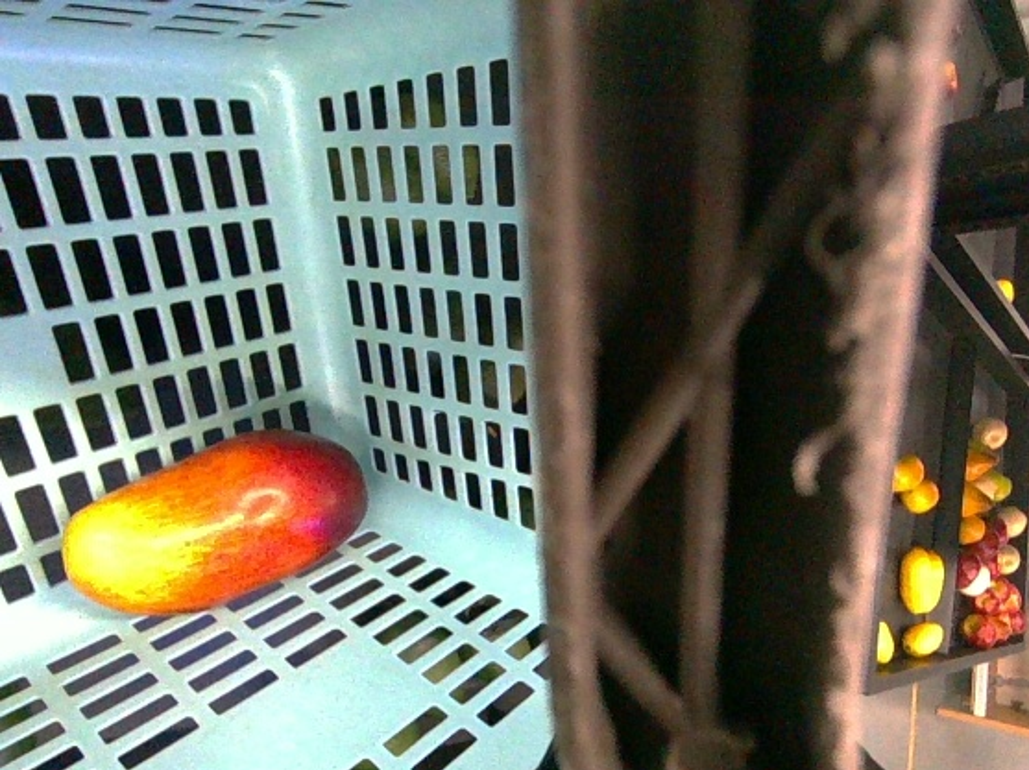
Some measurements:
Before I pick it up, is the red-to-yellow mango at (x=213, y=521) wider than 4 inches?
nope
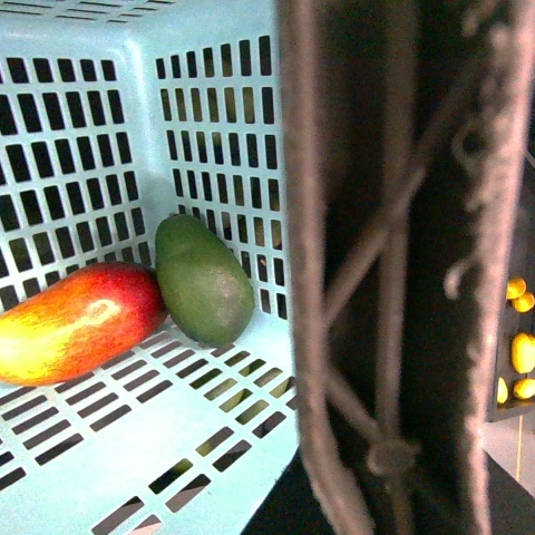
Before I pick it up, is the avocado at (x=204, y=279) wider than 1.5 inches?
yep
